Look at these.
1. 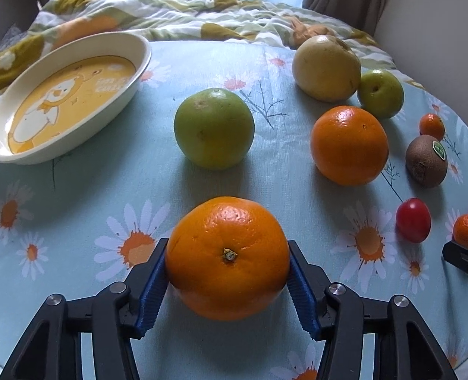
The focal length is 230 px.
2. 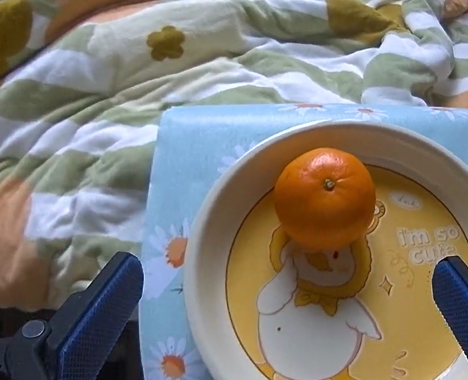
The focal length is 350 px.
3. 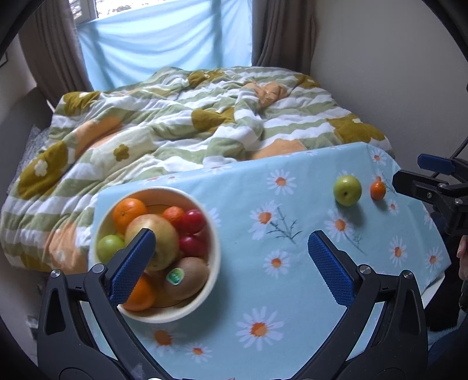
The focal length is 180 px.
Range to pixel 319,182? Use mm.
308
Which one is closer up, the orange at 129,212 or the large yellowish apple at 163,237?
large yellowish apple
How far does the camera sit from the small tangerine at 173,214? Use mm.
234
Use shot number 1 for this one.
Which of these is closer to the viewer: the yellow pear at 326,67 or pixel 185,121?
pixel 185,121
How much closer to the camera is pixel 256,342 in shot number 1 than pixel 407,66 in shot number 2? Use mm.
317
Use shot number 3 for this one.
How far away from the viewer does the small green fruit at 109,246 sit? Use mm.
189
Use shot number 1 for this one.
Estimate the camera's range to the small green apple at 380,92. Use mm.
174
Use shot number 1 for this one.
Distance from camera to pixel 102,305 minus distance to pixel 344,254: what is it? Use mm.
-72
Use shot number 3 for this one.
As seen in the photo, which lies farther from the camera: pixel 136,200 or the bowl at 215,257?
pixel 136,200
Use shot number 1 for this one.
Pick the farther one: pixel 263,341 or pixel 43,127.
pixel 43,127
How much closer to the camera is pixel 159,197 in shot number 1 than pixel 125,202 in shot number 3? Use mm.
87
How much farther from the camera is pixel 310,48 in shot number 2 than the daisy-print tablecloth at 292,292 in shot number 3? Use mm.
361
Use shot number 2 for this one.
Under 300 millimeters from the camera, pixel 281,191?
Yes.
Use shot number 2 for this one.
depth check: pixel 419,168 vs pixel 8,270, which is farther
pixel 8,270
